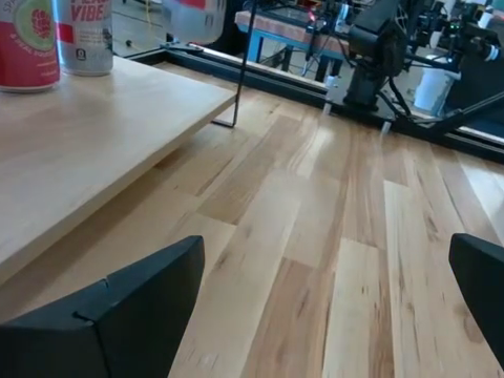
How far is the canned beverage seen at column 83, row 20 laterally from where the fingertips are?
0.218 meters to the left
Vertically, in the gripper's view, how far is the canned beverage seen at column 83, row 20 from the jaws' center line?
0.100 meters up
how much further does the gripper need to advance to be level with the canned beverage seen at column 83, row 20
0.261 meters
